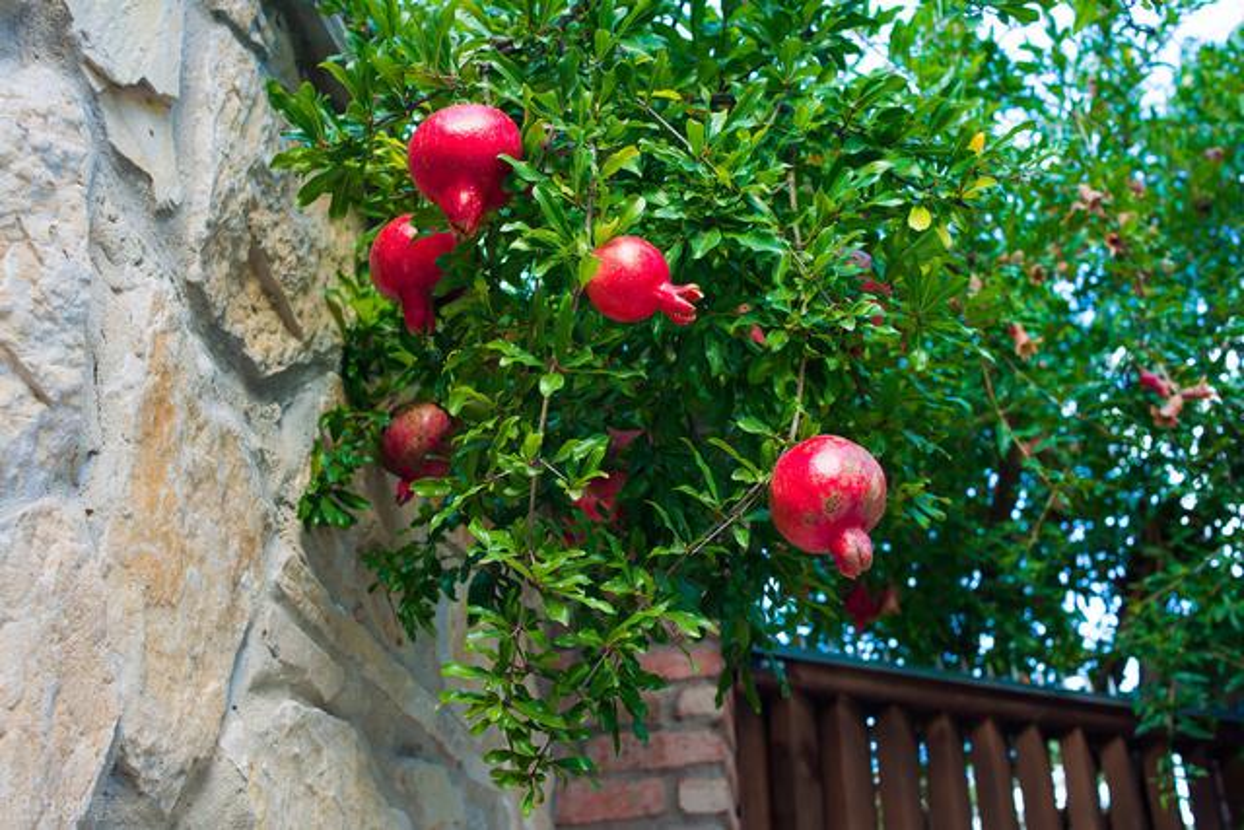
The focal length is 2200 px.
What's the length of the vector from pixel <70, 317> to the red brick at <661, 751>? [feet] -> 4.1
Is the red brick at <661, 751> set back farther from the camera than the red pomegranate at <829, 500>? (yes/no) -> yes
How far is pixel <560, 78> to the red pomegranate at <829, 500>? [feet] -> 1.5
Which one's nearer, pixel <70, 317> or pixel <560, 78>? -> pixel <70, 317>
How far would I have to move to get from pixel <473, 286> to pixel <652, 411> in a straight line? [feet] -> 0.7
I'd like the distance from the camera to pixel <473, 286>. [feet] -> 6.2
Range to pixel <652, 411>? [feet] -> 6.5
